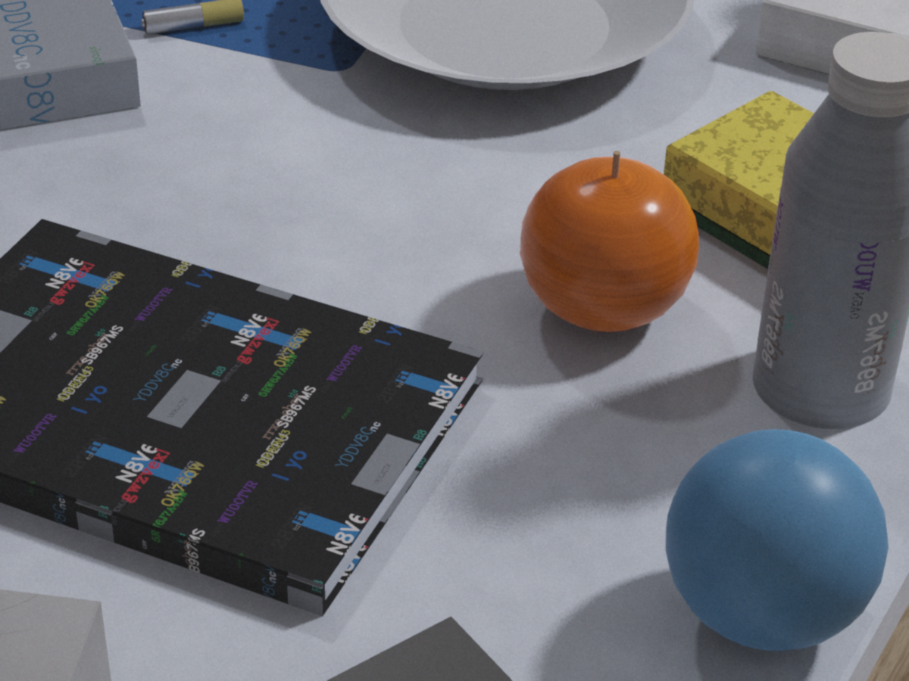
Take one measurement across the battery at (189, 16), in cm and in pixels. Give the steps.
Real size ≈ 4.5 cm
Edges: (141, 23), (242, 9)
Size in pixels = √((242 − 141)² + (23 − 9)²) = 102 px
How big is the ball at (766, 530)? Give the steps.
Real size ≈ 6.5 cm
Edges: (697, 461), (855, 619)
Size in pixels = √((855 − 697)² + (619 − 461)²) = 223 px
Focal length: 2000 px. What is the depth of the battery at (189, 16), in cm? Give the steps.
Distance = focal length × real size / size in pixels = 2000 × 4.5 / 102 = 88.2 cm
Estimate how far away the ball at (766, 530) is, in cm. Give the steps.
Distance = focal length × real size / size in pixels = 2000 × 6.5 / 223 = 58.3 cm
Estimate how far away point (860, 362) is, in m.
0.678
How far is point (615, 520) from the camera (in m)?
0.659
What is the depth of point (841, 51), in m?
0.631
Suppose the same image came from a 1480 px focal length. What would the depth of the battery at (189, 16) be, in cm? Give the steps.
Distance = focal length × real size / size in pixels = 1480 × 4.5 / 102 = 65.3 cm
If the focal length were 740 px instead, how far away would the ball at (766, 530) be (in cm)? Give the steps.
Distance = focal length × real size / size in pixels = 740 × 6.5 / 223 = 21.6 cm
